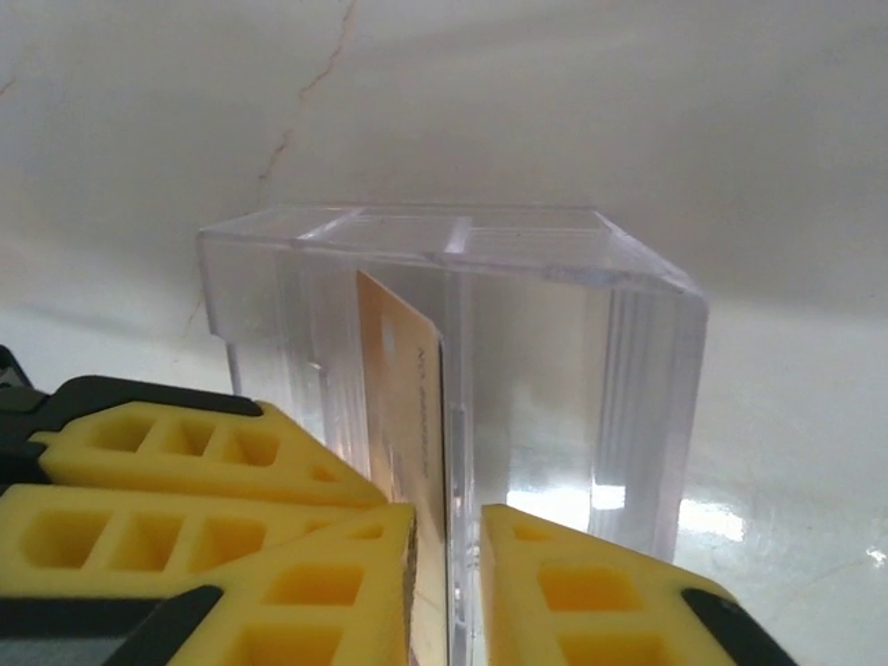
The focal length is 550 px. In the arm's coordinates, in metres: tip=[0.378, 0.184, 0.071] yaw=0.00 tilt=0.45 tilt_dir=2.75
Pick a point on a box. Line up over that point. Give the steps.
Box: at (555, 264)
Where the gripper would land: (537, 403)
Gap right in the image: about 0.003 m
Gap up in the image: about 0.037 m
Image right, in the arm's axes = (cos(yaw), sin(yaw)) = (cos(0.00), sin(0.00)) = (1.000, 0.000)
Image up, in the arm's axes = (-sin(yaw), cos(yaw)) = (0.000, 1.000)
Move = gap right * image right + gap up * image up = 0.003 * (1.000, 0.000) + 0.037 * (0.000, 1.000) = (0.003, 0.037) m
Goal = tip + move = (0.378, 0.184) + (0.003, 0.037) = (0.381, 0.221) m
Distance to move = sqrt(0.003^2 + 0.037^2) = 0.037 m
Lined up before the move (within 0.02 m)? 0.037 >= 0.02, so no
